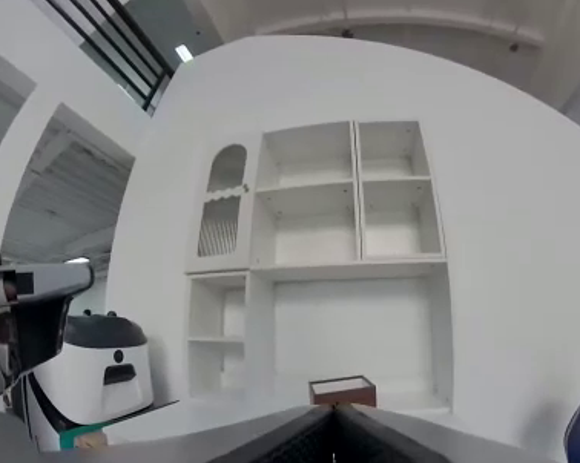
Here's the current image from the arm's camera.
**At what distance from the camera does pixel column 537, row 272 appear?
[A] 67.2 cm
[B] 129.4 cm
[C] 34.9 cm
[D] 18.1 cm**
[A]

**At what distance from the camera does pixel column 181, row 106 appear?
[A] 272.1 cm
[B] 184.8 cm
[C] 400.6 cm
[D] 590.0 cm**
[B]

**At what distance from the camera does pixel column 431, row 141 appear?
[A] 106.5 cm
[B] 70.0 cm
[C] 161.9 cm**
[A]

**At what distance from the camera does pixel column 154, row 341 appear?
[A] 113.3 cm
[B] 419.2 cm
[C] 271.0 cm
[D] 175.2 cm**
[A]

